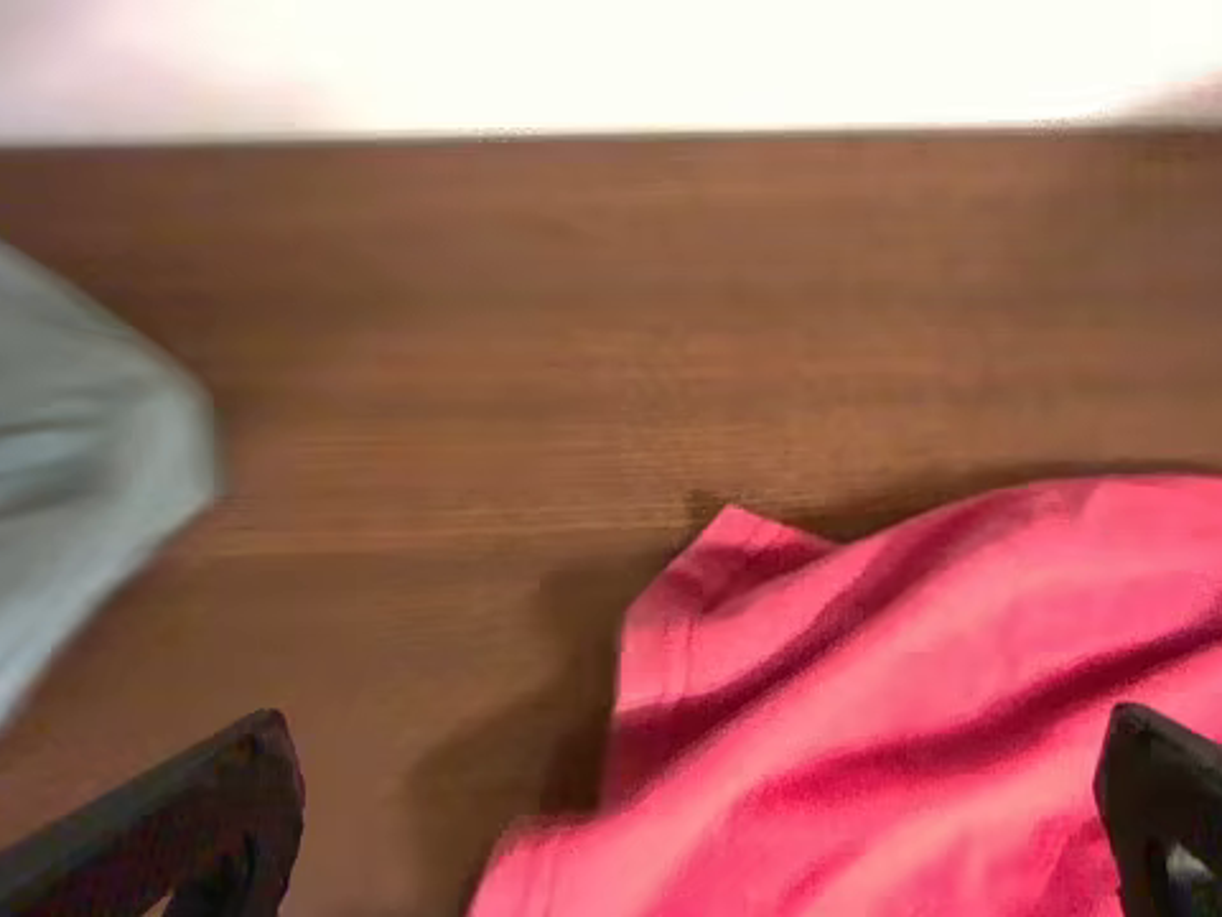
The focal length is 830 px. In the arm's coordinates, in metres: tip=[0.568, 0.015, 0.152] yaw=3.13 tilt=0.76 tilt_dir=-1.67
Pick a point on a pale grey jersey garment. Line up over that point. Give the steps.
Pale grey jersey garment: at (49, 419)
Going straight down, the gripper lands at: (657, 732)
Error right in the image ≈ -0.181 m
Error up in the image ≈ 0.085 m
Image right, in the arm's axes = (cos(yaw), sin(yaw)) = (cos(3.13), sin(3.13)) = (-1.000, 0.012)
Image up, in the arm's axes = (-sin(yaw), cos(yaw)) = (-0.012, -1.000)
Move = error right · image right + error up · image up = -0.181 · (-1.000, 0.012) + 0.085 · (-0.012, -1.000) = (0.180, -0.087) m
New position = tip + move = (0.568, 0.015) + (0.180, -0.087) = (0.748, -0.072) m
Distance to move = √(0.180² + (-0.087)²) = 0.200 m
Already lined up (within 0.02 m)? 0.200 ≥ 0.02, so no
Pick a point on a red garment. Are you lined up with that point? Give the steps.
Red garment: at (874, 683)
Going straight down, the gripper lands at: (657, 732)
Error right in the image ≈ 0.060 m
Error up in the image ≈ 0.014 m
Image right, in the arm's axes = (cos(yaw), sin(yaw)) = (cos(3.13), sin(3.13)) = (-1.000, 0.012)
Image up, in the arm's axes = (-sin(yaw), cos(yaw)) = (-0.012, -1.000)
Move = error right · image right + error up · image up = 0.060 · (-1.000, 0.012) + 0.014 · (-0.012, -1.000) = (-0.060, -0.013) m
New position = tip + move = (0.568, 0.015) + (-0.060, -0.013) = (0.508, 0.002) m
Distance to move = √((-0.060)² + (-0.013)²) = 0.061 m
Lined up (within 0.02 m)? 0.061 ≥ 0.02, so no
